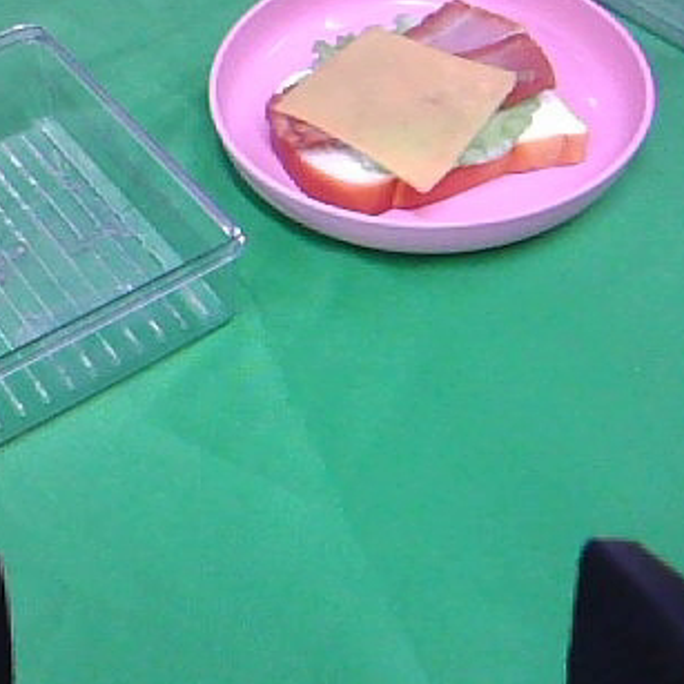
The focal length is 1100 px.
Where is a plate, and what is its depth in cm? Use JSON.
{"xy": [598, 61], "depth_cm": 55.1}
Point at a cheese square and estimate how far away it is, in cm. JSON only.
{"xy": [391, 94], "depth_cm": 51.7}
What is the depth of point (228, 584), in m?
0.39
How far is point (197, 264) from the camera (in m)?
0.43
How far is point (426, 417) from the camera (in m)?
0.44
